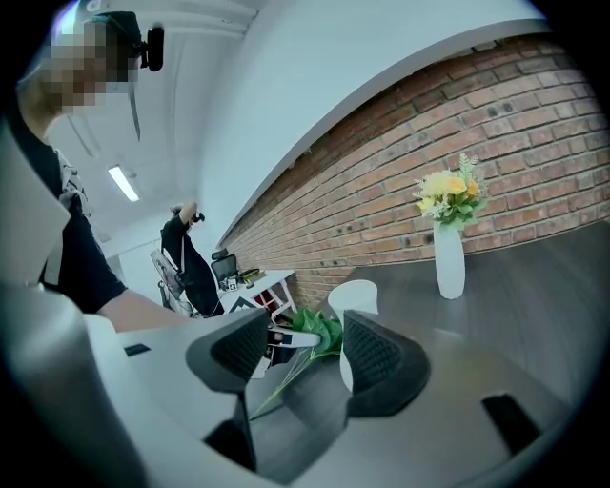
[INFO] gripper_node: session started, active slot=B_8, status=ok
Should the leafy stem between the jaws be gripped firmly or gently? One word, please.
Gently
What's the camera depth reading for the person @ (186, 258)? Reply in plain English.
The distance between the lens and the person @ (186, 258) is 93.9 centimeters.
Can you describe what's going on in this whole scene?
A gripper with dark, textured jaws is held over a grey tabletop, near a green leafy stem and a white container. A tall white vase of flowers stands on the right in front of a brick wall. Two people in dark tops are on the left, in a bright room with a white desk in the background.
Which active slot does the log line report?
The log line reports the active slot as B_8.
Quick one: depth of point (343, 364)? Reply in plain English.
From the lens, point (343, 364) is about 17.2 centimeters away.
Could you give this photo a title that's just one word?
Workspace
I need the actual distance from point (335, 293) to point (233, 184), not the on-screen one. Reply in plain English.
The distance of point (335, 293) from point (233, 184) is about 145.2 centimeters.
